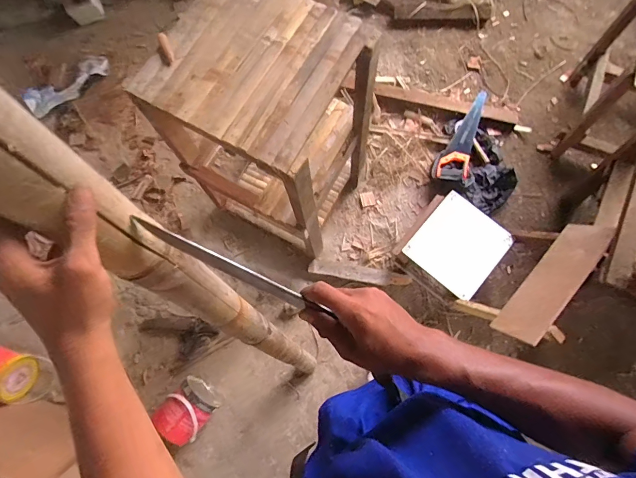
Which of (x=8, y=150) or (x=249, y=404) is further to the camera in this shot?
(x=249, y=404)

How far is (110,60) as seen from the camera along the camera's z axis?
5.545 ft

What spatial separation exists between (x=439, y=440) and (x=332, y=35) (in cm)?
84.6

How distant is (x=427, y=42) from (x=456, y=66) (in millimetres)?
175

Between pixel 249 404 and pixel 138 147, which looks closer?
pixel 249 404

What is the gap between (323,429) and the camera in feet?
1.747

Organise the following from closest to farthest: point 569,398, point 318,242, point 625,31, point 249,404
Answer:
point 569,398 → point 318,242 → point 249,404 → point 625,31

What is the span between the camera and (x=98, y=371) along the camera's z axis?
312 millimetres

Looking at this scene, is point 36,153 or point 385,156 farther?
point 385,156

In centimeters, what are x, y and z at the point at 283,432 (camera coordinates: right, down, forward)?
(-11.4, 66.7, 134.3)

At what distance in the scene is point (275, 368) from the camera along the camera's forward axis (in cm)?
138.0

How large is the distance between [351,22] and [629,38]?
138.9 centimetres

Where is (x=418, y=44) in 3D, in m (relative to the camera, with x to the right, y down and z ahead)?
(0.466, -0.891, 1.747)

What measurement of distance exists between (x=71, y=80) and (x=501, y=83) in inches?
72.96

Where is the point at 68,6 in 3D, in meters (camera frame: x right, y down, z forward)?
(-1.104, -1.037, 1.794)

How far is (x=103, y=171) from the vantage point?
176.1 cm

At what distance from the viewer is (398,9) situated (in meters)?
1.764

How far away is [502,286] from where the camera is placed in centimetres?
143.6

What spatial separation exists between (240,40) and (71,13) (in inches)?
56.08

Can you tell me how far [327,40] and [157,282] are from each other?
27.36 inches

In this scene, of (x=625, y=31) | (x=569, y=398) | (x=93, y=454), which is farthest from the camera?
(x=625, y=31)

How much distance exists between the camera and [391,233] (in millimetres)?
1527

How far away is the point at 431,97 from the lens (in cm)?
166.7
